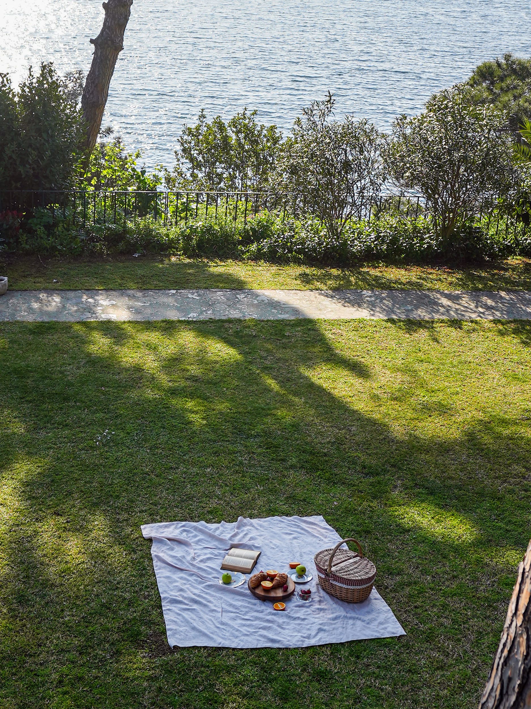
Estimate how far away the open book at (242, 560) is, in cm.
446.9
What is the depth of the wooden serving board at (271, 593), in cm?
427.0
